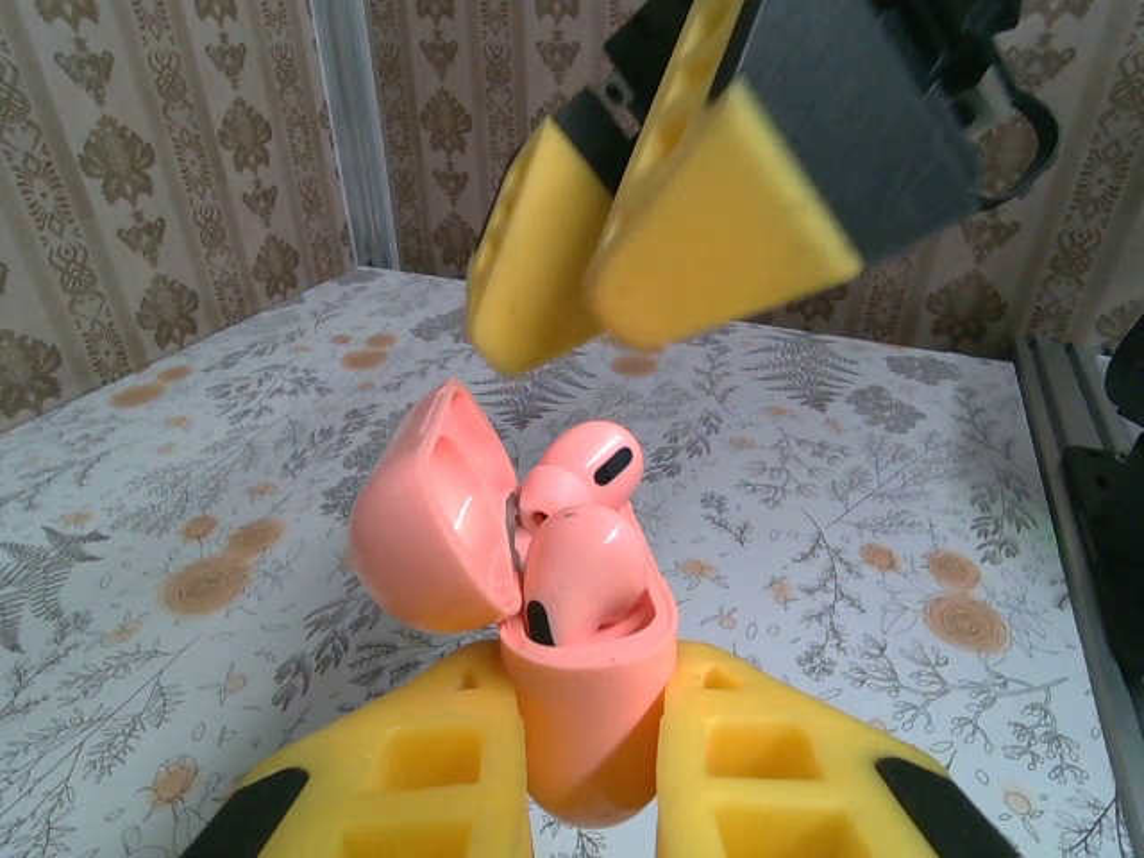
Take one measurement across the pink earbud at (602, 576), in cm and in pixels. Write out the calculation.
True size ≈ 1.5 cm
Edges: (524, 576), (647, 576)
Size in the image = 647 - 524 = 123 px
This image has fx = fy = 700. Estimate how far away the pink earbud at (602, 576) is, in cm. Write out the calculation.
Distance = focal length × true size / size in the image = 700 × 1.5 / 123 = 8.5 cm
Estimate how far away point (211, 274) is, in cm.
70.0
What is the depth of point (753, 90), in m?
0.10
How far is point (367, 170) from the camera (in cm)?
83.4
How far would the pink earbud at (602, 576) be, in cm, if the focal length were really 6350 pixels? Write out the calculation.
Distance = focal length × true size / size in the image = 6350 × 1.5 / 123 = 77.4 cm
